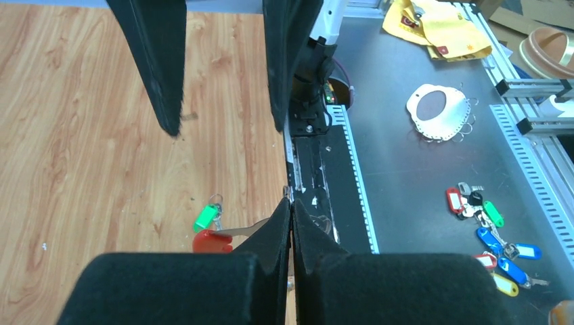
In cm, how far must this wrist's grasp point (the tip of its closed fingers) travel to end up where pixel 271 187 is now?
34.2

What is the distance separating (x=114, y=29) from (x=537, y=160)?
3.026 ft

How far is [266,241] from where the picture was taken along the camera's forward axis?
9.0cm

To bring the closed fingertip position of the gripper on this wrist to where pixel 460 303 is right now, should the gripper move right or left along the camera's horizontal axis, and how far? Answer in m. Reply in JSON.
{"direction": "right", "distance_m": 0.019}

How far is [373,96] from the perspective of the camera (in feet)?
2.01

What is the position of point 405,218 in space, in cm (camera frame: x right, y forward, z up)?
(19.2, 49.2, -8.9)

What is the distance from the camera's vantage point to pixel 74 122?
500 mm

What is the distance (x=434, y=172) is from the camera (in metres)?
0.54

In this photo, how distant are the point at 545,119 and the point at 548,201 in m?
0.18

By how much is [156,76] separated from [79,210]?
0.43 meters

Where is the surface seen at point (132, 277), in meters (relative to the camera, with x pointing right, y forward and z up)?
(-0.018, 0.033, -0.013)

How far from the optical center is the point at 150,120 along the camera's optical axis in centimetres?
52.1

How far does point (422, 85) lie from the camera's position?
64.7 cm

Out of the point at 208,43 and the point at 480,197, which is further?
the point at 208,43

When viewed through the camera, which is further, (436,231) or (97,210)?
(436,231)

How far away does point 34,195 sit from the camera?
1.429 ft

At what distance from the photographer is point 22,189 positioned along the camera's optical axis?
43.8 cm

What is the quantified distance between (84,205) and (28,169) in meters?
0.11

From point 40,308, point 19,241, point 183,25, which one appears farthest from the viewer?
point 19,241

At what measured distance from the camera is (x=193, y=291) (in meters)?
0.03

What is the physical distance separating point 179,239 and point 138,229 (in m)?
0.06

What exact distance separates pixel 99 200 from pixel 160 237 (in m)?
0.12

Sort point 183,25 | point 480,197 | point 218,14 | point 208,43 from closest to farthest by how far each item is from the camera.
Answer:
point 183,25 < point 480,197 < point 208,43 < point 218,14

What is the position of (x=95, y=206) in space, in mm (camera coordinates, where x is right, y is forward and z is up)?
(-299, 440, -62)

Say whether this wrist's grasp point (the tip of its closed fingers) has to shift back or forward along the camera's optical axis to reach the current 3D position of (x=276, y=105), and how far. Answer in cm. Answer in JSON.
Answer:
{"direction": "back", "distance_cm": 3.6}

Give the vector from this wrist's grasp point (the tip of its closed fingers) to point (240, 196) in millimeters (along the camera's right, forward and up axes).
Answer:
(-83, 326, -32)

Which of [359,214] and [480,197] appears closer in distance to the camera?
[359,214]
